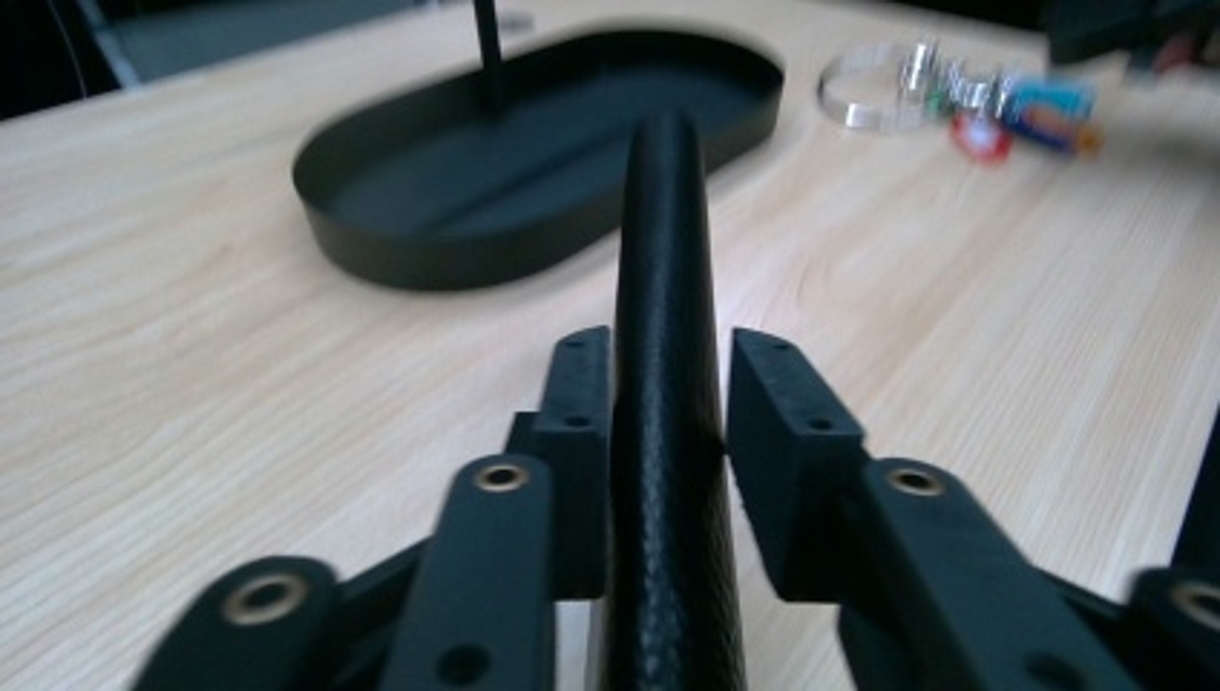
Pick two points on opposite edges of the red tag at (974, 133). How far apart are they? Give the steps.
Physical size ≈ 3.7 cm
Edges: (957, 119), (1004, 157)
Size in pixels = √((1004 − 957)² + (157 − 119)²) = 60 px
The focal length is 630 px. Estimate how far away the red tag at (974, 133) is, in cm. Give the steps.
Distance from the camera = focal length × physical size / size in pixels = 630 × 3.7 / 60 = 38.9 cm
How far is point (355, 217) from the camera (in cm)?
31.1
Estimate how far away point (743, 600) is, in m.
0.174
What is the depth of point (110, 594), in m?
0.175
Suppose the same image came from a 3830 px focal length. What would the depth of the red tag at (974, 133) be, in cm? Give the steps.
Distance from the camera = focal length × physical size / size in pixels = 3830 × 3.7 / 60 = 236.2 cm
